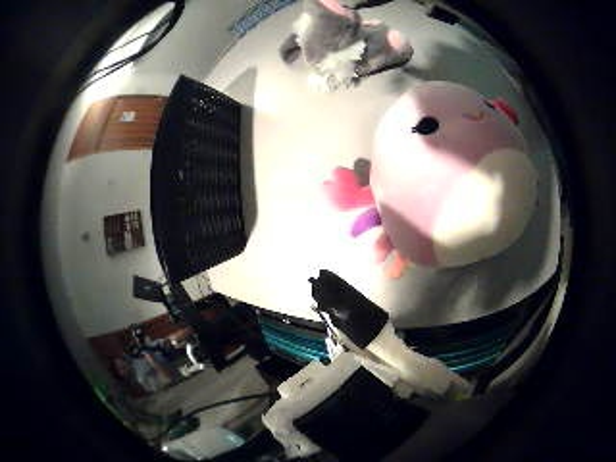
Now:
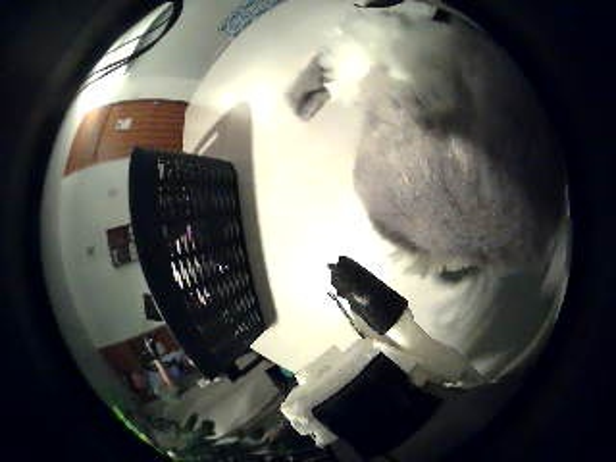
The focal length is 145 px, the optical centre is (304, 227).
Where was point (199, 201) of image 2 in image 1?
[214, 110]
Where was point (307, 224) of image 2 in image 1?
[286, 109]
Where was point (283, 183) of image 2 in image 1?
[273, 95]
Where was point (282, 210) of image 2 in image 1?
[270, 110]
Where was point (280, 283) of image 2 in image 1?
[263, 167]
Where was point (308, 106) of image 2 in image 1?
[290, 57]
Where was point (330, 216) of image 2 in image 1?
[300, 98]
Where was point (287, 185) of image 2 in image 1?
[275, 95]
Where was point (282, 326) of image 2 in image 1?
[261, 223]
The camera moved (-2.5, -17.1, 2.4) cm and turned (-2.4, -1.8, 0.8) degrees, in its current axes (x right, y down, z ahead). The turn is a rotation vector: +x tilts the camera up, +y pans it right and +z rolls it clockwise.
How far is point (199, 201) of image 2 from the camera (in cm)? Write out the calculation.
Match in image 1: (214, 110)
Lens distortion: too large to triangulate
Depth ≈ 14.5 cm
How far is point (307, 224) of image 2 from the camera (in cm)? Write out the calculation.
Match in image 1: (286, 109)
Lens distortion: too large to triangulate
Depth ≈ 13.8 cm
